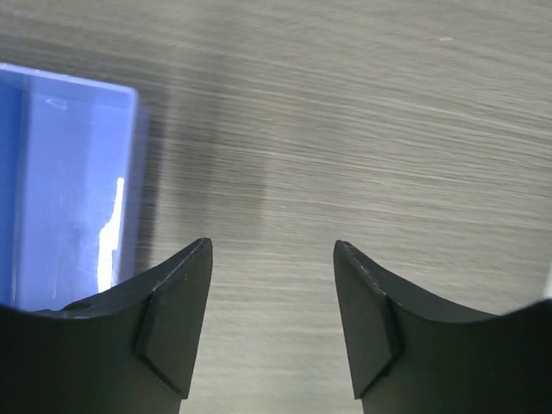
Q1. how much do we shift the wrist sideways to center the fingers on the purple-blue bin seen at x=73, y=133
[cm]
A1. 11.9 to the left

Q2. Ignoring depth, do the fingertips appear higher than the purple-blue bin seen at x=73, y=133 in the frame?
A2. no

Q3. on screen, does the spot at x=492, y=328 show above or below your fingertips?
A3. below

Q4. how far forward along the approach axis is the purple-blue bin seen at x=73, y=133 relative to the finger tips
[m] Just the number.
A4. 0.079

